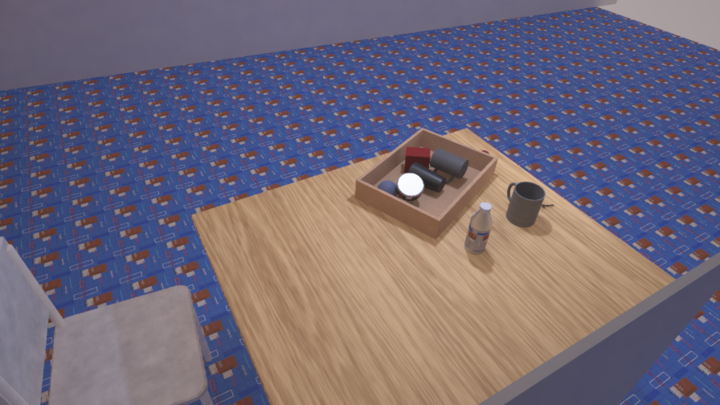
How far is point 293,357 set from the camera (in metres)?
1.030

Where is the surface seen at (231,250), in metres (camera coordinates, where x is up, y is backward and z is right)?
(-0.135, -1.275, -0.365)

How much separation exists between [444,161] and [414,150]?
0.113 meters

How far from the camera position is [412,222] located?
1.350m

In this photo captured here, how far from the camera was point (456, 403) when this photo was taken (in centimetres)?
95.9

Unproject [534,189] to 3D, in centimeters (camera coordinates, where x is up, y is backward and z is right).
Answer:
(4.0, -137.4, 53.3)

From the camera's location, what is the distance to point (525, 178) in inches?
61.49

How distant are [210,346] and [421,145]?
1.221 meters

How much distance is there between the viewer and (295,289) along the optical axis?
1.176m

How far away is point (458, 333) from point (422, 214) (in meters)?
0.360

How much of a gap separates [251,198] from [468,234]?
0.684 meters

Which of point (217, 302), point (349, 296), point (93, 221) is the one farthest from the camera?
point (93, 221)

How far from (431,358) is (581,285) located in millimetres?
484

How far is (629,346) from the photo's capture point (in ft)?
3.244

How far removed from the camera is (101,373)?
4.392 ft

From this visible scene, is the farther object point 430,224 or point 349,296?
point 430,224

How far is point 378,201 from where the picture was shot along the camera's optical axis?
1399mm

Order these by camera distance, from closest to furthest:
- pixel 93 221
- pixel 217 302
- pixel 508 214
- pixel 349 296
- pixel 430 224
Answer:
1. pixel 349 296
2. pixel 430 224
3. pixel 508 214
4. pixel 217 302
5. pixel 93 221

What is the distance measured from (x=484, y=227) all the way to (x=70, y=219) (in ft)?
7.590

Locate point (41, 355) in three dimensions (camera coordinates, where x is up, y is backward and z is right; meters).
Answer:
(-0.427, -1.259, -0.889)

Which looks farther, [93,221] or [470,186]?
[93,221]

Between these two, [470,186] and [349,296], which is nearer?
[349,296]

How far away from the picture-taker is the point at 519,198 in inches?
52.15
